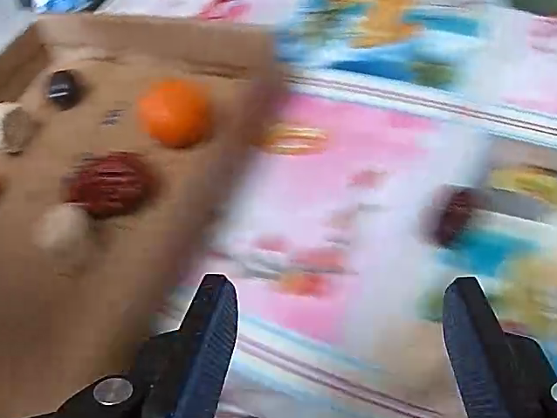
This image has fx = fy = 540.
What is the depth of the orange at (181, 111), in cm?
27.8
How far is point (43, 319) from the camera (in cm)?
21.2
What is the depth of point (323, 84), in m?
0.301
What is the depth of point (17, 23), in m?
2.084
